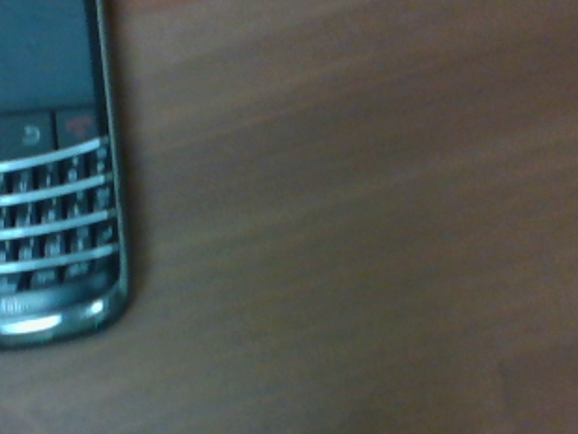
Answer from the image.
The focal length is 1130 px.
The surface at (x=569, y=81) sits 28.9 centimetres from the camera.
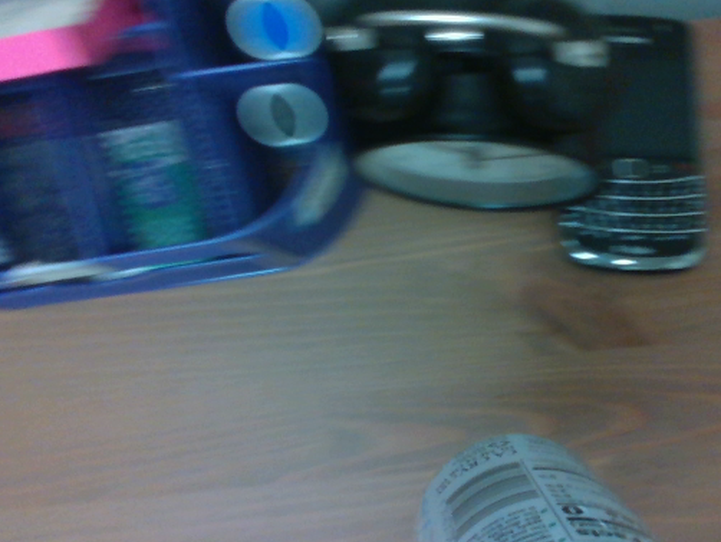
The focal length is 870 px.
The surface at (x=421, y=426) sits 40.4 centimetres from the camera.
